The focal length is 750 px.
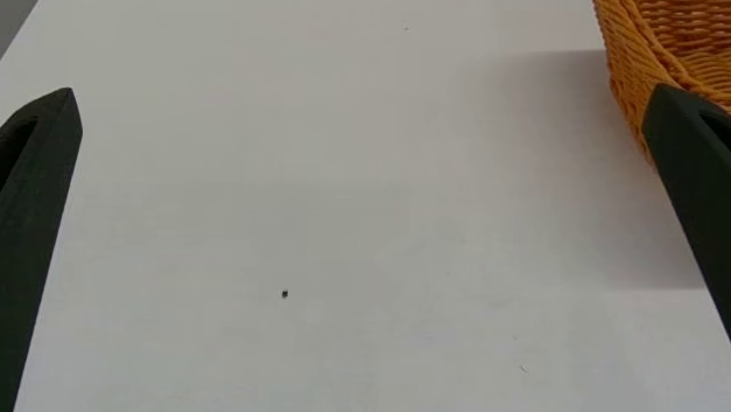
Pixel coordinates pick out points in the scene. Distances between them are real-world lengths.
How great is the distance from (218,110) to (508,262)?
0.207 meters

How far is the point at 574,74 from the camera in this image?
1.644 ft

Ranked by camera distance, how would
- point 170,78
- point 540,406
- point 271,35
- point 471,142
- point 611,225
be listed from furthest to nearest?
point 271,35 > point 170,78 > point 471,142 > point 611,225 > point 540,406

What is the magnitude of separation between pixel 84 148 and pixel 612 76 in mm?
322

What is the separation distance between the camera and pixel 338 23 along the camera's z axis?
0.547 metres

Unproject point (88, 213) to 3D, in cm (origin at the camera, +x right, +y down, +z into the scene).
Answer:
(-15.3, 0.4, 40.7)

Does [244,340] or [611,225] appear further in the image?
[611,225]

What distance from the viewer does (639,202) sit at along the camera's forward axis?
417 millimetres

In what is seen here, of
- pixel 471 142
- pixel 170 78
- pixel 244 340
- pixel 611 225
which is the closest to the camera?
pixel 244 340

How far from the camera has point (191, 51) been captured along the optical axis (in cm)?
51.9

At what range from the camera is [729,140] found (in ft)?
0.351

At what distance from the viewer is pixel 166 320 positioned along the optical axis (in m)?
0.357

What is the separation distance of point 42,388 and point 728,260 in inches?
12.07

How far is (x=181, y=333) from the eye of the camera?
1.154 ft

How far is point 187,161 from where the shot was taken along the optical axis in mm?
437

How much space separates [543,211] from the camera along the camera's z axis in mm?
411

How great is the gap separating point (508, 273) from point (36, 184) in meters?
0.307

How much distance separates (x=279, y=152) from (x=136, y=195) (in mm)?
86

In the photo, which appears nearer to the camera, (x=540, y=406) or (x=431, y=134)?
(x=540, y=406)

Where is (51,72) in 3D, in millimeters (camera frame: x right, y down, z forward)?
(-218, -92, 503)

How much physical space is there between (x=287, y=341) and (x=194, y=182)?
0.405 ft

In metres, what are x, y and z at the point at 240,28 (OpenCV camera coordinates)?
(-0.093, -0.131, 0.542)

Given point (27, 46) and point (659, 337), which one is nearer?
point (659, 337)
